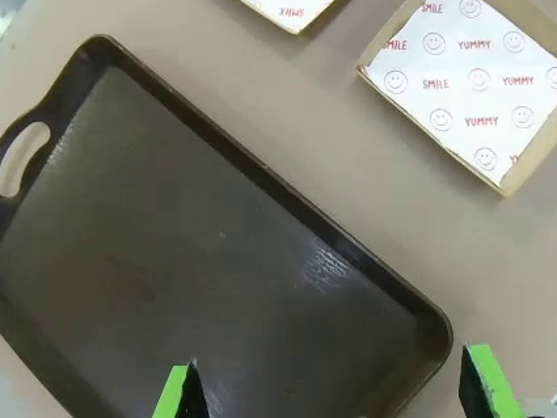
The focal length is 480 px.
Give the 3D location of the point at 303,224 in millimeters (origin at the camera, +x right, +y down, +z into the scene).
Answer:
(19, 12, 356)

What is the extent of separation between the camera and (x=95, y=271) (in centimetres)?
39.5

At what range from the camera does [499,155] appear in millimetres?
325

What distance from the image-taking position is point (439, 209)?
0.336 meters

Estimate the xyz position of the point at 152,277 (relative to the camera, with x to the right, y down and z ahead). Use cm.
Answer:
(-10.5, 5.6, 38.2)

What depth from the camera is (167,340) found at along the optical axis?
380mm

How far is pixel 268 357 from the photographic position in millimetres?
361

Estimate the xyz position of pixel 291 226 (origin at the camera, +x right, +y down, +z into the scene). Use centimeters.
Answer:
(1.0, 1.3, 35.7)

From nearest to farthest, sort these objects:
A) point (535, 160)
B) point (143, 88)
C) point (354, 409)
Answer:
1. point (535, 160)
2. point (354, 409)
3. point (143, 88)

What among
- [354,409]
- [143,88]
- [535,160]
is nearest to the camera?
[535,160]

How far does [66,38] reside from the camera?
16.05 inches

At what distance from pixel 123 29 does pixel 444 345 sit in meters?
0.374

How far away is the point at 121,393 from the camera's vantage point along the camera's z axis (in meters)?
0.391

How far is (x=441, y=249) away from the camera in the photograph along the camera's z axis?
335 mm

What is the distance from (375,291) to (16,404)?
1.275 ft

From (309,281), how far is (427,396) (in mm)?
129

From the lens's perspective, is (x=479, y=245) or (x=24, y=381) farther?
(x=24, y=381)

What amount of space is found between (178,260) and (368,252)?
0.503 ft

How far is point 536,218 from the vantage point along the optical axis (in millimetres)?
319

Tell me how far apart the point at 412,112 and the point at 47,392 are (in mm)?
422

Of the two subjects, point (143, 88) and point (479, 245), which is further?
point (143, 88)

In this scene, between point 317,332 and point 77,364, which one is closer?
point 317,332

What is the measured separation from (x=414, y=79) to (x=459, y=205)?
100 millimetres
